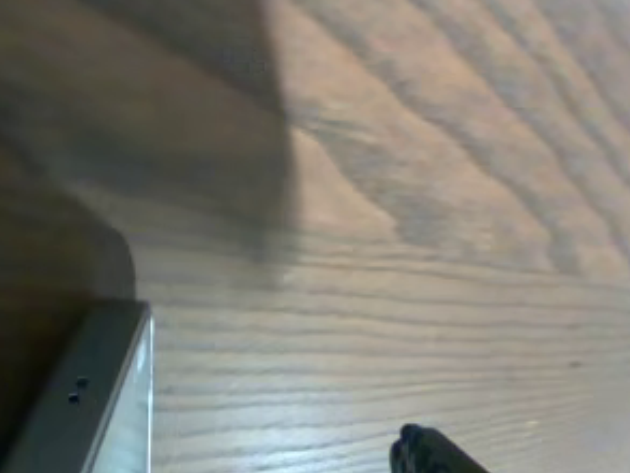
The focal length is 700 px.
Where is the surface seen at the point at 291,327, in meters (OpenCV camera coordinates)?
(-0.005, 0.017, 0.128)

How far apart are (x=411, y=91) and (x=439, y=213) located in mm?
33

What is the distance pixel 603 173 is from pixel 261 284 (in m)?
0.142

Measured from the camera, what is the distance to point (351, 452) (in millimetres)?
162

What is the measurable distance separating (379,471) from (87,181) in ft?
0.396

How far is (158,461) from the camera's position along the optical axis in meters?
0.113

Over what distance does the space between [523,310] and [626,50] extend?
7.7 centimetres

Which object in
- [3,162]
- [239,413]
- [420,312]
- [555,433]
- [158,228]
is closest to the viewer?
[3,162]

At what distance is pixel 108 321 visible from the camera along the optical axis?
0.298 ft

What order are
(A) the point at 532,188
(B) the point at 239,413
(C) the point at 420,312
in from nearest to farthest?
(B) the point at 239,413
(C) the point at 420,312
(A) the point at 532,188

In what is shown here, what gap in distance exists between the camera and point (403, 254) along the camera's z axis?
14.8 cm

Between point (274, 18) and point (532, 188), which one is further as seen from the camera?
point (532, 188)

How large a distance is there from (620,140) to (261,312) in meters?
0.148

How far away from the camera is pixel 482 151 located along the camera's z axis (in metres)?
0.160

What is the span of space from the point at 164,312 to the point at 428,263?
0.073 m

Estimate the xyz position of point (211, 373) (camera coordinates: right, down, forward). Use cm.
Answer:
(-1.7, 2.3, 11.6)

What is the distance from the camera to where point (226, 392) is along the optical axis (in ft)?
0.396

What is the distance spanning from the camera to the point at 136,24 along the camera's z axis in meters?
0.082

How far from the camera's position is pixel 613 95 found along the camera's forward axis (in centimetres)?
20.5

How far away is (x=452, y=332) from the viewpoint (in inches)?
7.11

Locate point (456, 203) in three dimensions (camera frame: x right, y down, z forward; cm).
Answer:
(3.0, -0.7, 15.9)

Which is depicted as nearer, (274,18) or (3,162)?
(3,162)
